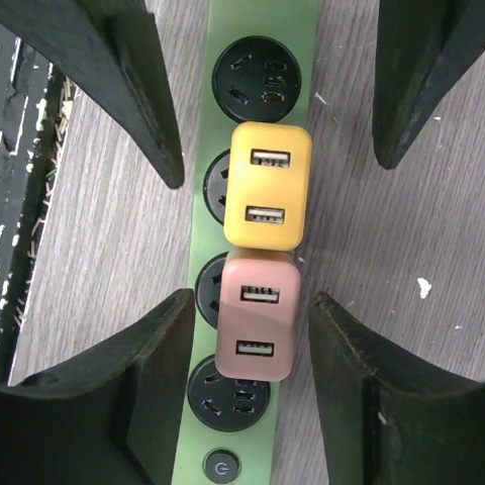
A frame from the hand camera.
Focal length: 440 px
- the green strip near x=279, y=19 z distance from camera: 7 inches
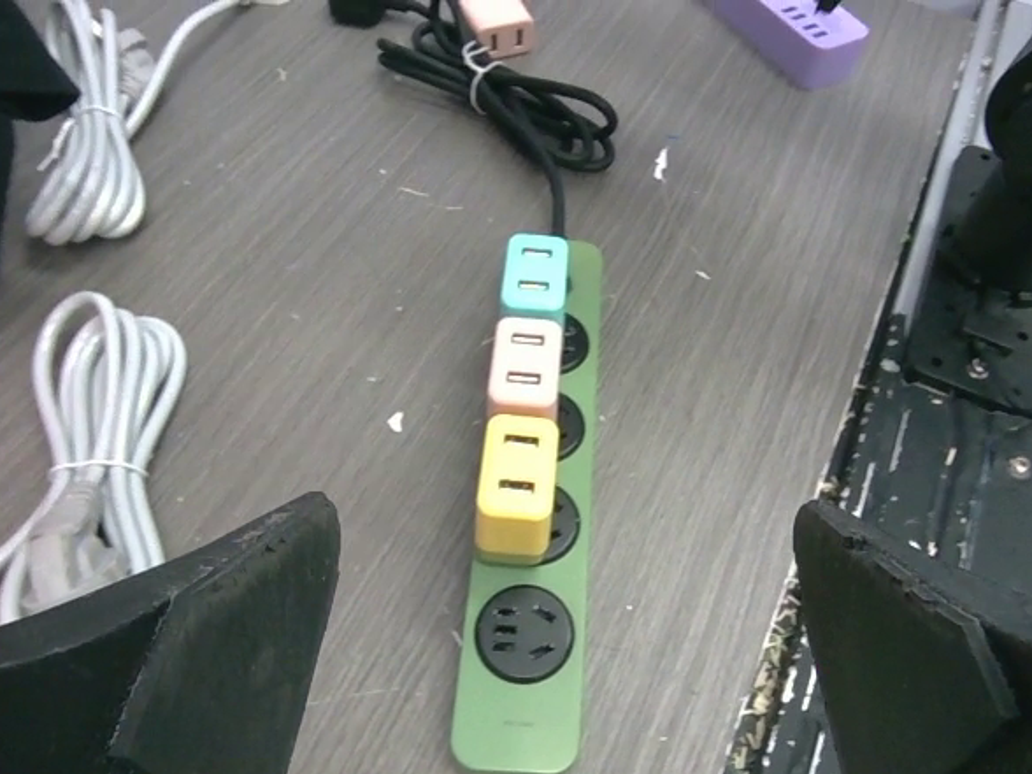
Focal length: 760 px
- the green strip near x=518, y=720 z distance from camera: 11 inches
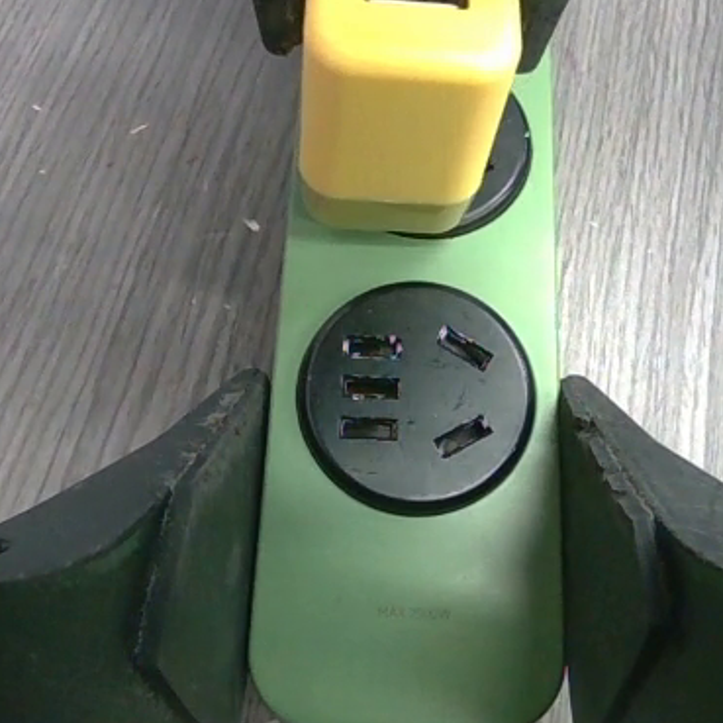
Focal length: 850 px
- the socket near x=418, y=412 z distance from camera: 5 inches
